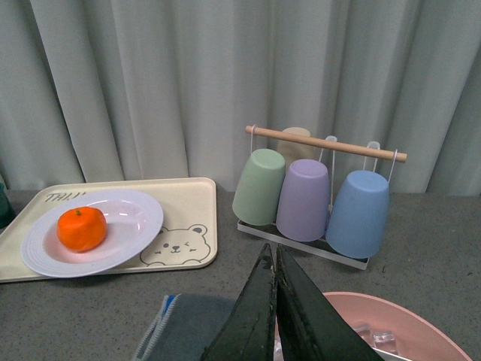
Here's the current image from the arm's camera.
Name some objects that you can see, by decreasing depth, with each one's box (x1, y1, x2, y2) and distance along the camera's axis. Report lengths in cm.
- green cup: [0, 184, 15, 229]; 57.4 cm
- white plate: [21, 190, 164, 278]; 57.0 cm
- cream bear tray: [0, 177, 217, 283]; 53.2 cm
- beige cup: [277, 127, 314, 170]; 52.0 cm
- cup drying rack: [237, 126, 407, 270]; 49.4 cm
- orange fruit: [56, 207, 107, 252]; 47.2 cm
- green cup: [232, 149, 286, 226]; 45.7 cm
- purple cup: [276, 159, 330, 242]; 42.5 cm
- blue cup: [325, 170, 389, 259]; 39.6 cm
- dark gray cloth: [132, 294, 235, 361]; 36.6 cm
- clear plastic object: [373, 331, 399, 355]; 28.8 cm
- pink bowl: [324, 292, 472, 361]; 28.3 cm

